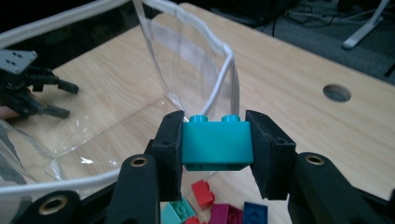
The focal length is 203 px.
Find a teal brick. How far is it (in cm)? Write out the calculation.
Position in the image: (216, 140)
Endpoints: (217, 121), (217, 170)
Span in pixels = 170 - 121 = 49 px
Actual span: about 2.2 cm
Distance = focal length * actual span / span in pixels = 203 * 2.2 / 49 = 9.1 cm
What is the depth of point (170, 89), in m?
0.43
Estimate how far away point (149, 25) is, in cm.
27.8
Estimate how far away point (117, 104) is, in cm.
42.4
